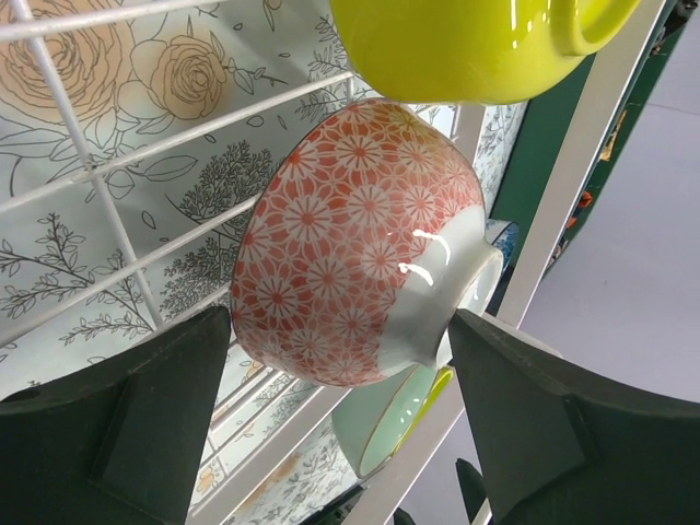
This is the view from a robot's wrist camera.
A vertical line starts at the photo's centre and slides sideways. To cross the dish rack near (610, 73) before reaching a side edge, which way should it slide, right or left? Right.
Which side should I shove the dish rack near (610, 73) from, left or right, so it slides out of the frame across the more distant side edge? Right.
